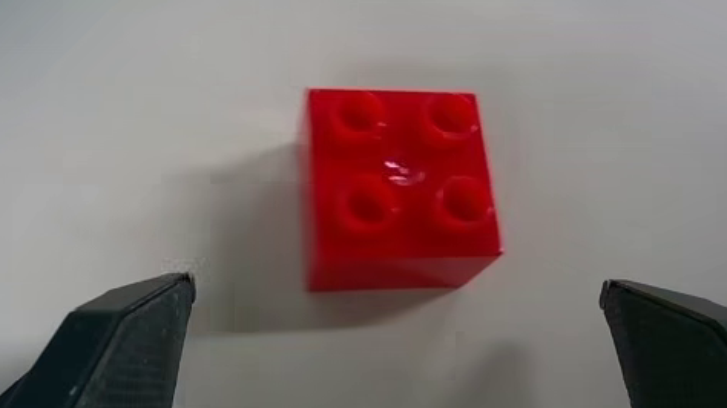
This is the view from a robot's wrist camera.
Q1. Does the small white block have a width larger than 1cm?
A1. no small white block in this image

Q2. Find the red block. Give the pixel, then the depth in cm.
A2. (x=398, y=186), 9.8cm

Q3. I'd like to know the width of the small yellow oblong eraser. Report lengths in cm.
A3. not in the image

